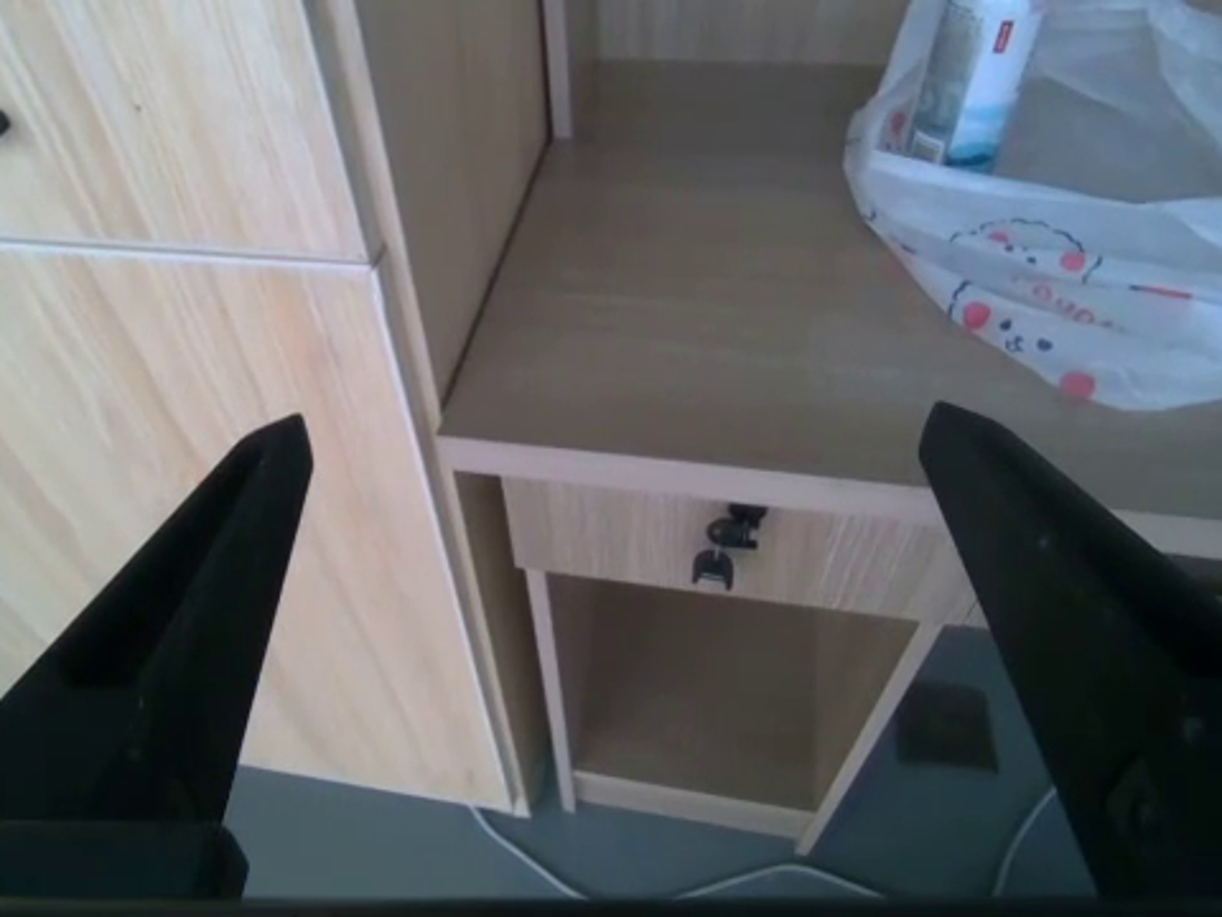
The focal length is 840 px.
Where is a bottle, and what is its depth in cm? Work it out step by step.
Pixel: (968, 80)
Edges: (927, 61), (1016, 91)
Size in pixels = √((1016 - 927)² + (91 - 61)²) = 94 px
True size ≈ 5.2 cm
Distance = focal length · true size / size in pixels = 840 · 5.2 / 94 = 46.5 cm
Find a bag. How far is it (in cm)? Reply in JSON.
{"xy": [1136, 258], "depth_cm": 41.5}
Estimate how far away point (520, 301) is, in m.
0.54
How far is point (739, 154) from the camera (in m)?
0.62
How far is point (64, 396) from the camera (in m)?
0.51
